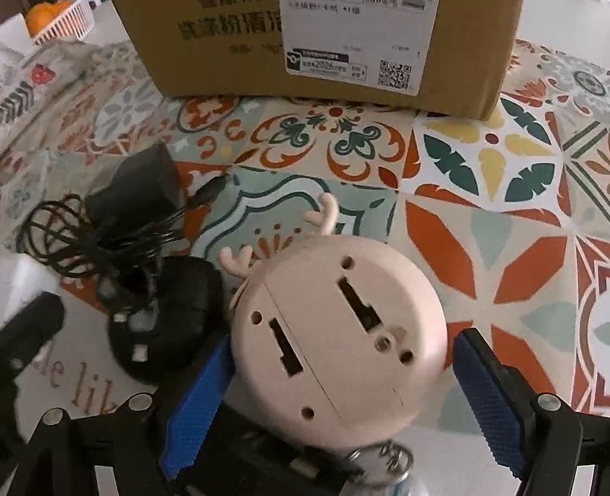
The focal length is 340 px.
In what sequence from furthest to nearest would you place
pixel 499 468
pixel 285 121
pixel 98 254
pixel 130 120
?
pixel 130 120
pixel 285 121
pixel 98 254
pixel 499 468

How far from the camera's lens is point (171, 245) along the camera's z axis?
0.168m

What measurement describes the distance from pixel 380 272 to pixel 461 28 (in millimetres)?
117

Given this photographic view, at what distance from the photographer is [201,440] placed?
0.080 m

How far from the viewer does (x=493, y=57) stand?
0.401 ft

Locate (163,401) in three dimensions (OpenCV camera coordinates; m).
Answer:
(-0.038, 0.040, 0.076)

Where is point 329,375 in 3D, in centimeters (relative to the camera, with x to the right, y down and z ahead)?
(0.6, 3.7, 9.2)

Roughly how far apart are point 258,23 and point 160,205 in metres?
0.105

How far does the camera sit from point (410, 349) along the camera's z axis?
91 millimetres

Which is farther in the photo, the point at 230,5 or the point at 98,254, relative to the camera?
the point at 230,5

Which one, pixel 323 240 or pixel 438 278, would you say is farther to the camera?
pixel 438 278

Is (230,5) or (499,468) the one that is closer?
(499,468)

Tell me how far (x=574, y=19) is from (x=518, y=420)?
0.423 metres

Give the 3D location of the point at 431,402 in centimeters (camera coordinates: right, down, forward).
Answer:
(4.7, 5.9, 11.2)

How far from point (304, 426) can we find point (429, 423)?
0.171 feet

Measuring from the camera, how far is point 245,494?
0.284 feet

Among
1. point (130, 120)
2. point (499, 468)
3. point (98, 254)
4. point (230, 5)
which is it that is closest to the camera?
point (499, 468)

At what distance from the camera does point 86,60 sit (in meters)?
0.316

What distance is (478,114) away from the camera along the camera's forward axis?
157 mm

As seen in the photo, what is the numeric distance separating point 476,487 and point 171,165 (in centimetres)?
20.7

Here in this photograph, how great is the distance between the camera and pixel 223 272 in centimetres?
15.0

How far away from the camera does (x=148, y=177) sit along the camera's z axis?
0.141 metres

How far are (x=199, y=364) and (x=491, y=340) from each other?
0.356 ft
